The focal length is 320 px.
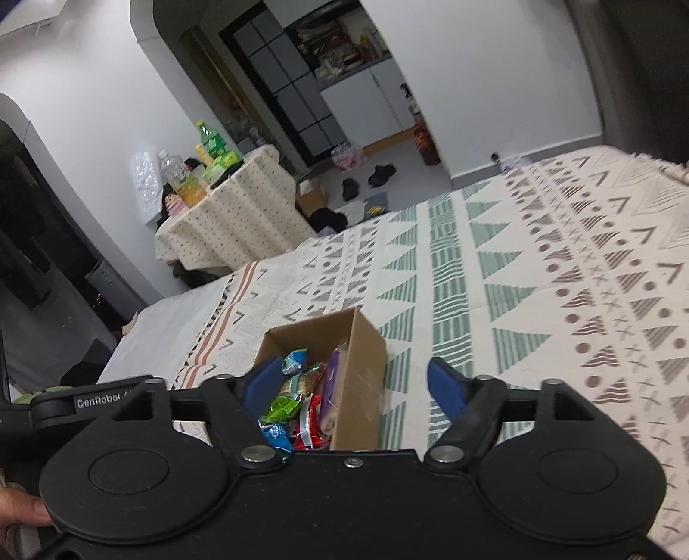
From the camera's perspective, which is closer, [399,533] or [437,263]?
[399,533]

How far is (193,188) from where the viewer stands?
0.938m

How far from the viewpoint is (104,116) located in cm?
125.1

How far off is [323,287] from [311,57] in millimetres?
2876

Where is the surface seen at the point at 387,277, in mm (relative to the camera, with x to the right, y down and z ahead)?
(62, -11, 583)

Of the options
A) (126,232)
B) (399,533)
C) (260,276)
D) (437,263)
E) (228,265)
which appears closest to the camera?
(399,533)

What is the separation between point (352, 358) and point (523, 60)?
1512mm

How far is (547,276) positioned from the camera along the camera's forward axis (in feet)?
1.252

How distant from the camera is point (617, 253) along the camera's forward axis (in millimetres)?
329

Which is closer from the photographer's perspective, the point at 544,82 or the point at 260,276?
the point at 260,276

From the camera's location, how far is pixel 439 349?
15.81 inches

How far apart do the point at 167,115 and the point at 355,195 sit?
1.354 metres

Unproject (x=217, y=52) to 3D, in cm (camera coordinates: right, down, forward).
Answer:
(-145.0, -246.5, 254.4)

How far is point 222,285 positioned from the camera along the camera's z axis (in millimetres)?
964

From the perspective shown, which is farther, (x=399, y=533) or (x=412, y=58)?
(x=412, y=58)

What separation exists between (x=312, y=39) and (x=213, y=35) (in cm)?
114.4

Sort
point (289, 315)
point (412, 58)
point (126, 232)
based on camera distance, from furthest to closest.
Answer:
point (126, 232) → point (412, 58) → point (289, 315)

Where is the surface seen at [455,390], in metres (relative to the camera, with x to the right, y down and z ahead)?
(0.036, 0.037, 0.104)

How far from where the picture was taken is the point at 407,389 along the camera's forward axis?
377 mm

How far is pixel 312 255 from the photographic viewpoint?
0.787m

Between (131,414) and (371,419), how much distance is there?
291 millimetres

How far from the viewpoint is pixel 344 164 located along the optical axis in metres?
2.583

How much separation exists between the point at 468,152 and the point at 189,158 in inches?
61.13
